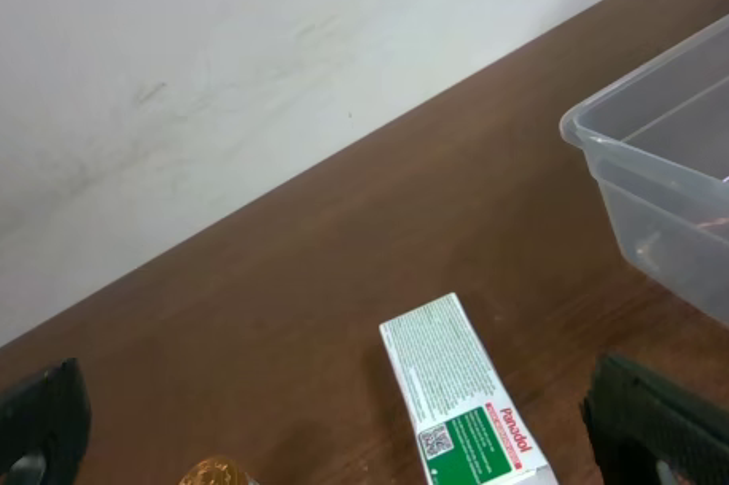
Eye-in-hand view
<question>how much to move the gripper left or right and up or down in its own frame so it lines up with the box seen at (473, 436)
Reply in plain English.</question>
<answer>Shift 60 millimeters right and 127 millimeters down.</answer>
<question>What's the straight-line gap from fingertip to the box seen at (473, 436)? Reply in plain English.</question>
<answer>The gap is 168 millimeters.</answer>
